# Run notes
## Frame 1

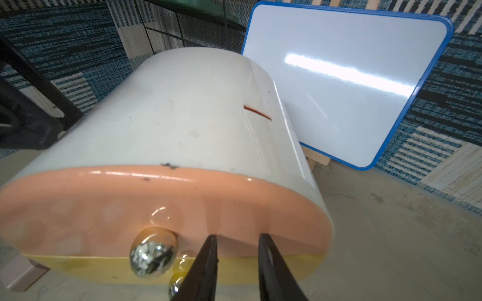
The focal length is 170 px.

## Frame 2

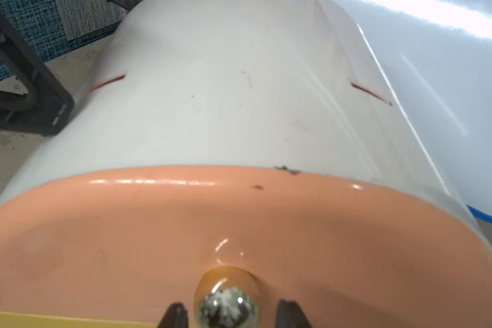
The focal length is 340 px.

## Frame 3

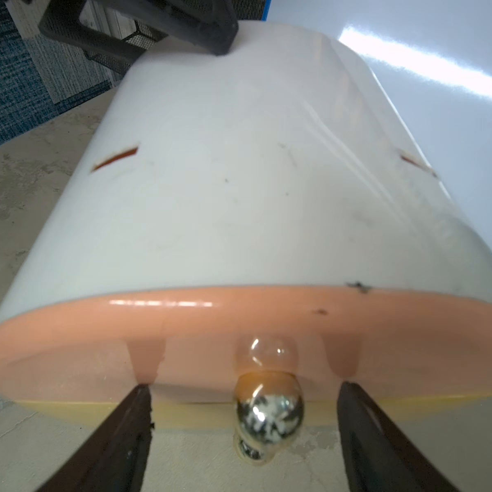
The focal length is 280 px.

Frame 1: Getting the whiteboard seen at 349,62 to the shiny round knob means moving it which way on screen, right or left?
left
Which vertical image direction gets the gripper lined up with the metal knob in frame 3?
up
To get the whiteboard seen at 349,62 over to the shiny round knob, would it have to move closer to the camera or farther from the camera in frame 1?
closer
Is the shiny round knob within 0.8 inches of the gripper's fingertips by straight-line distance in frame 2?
yep
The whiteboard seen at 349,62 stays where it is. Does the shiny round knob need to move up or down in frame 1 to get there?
up
